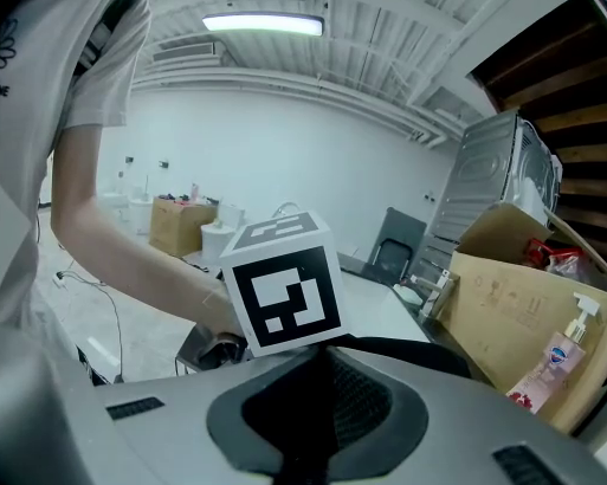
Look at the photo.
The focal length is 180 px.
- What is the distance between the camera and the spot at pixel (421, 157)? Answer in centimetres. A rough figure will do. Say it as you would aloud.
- two hundred twenty-four centimetres
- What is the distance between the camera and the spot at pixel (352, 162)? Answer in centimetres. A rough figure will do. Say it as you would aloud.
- two hundred thirty-six centimetres
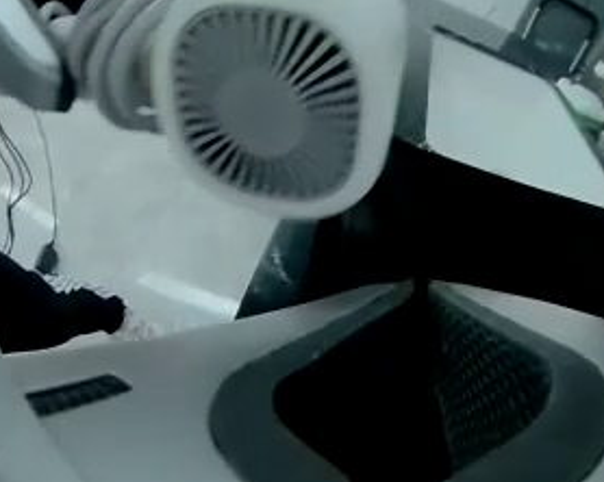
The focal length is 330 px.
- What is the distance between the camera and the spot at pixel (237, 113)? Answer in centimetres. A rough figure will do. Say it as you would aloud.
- nine centimetres
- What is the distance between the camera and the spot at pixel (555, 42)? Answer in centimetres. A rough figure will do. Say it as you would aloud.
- one hundred fifty-four centimetres
